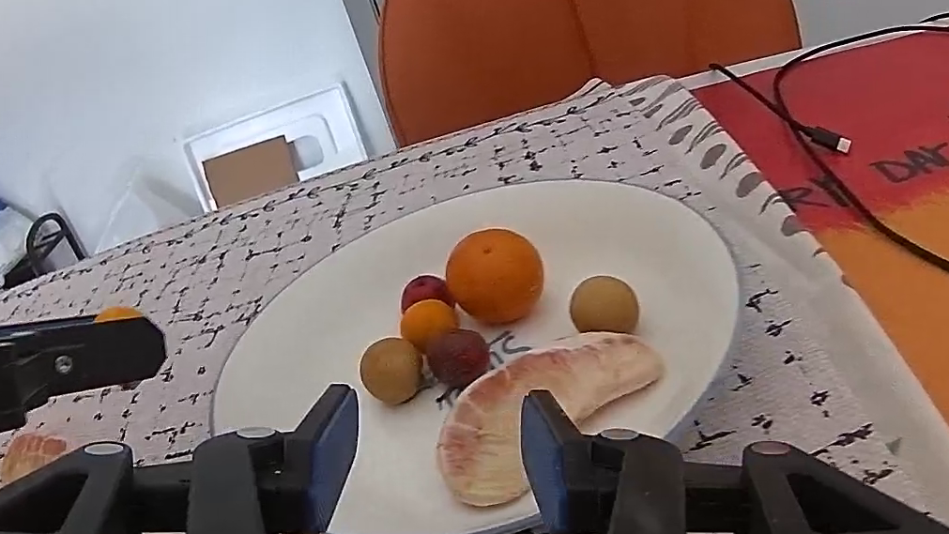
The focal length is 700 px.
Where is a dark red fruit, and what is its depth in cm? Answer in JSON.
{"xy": [458, 355], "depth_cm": 26.1}
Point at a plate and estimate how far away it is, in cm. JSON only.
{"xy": [688, 226], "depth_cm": 26.0}
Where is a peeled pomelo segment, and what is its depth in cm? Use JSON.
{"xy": [488, 426], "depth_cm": 22.3}
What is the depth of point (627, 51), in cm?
74.7
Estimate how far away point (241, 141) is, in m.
1.730
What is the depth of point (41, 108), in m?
1.703
